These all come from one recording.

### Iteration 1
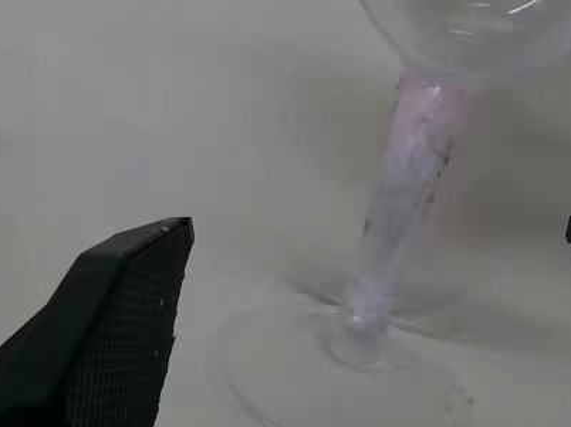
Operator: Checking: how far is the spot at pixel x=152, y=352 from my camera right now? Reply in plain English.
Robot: Roughly 0.086 meters.
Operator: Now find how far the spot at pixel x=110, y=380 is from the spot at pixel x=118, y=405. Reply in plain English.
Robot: Just about 0.004 meters.
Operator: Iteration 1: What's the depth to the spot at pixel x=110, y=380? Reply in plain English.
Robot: About 0.071 meters from the camera.

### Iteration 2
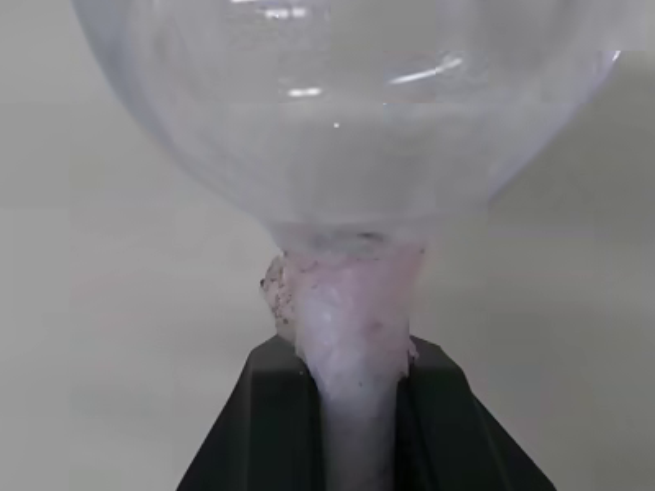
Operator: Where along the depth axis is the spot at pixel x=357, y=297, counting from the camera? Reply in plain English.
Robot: 0.074 meters from the camera.
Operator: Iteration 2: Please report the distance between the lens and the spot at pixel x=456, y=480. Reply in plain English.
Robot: I'd say 0.064 meters.
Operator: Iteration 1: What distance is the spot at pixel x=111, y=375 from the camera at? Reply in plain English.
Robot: Estimated at 0.071 meters.
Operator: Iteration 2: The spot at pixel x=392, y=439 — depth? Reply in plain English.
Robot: Roughly 0.075 meters.
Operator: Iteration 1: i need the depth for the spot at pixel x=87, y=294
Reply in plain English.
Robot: Roughly 0.070 meters.
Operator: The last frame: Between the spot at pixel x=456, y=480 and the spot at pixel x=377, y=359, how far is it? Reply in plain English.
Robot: Straight line: 0.016 meters.
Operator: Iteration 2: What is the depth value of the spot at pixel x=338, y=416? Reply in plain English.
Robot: Depth: 0.073 meters.
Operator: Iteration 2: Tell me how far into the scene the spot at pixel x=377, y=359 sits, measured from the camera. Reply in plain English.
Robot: I'd estimate 0.074 meters.
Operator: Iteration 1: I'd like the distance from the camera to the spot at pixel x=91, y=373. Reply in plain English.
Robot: 0.066 meters.
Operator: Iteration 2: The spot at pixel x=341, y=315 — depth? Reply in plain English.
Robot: It's about 0.074 meters away.
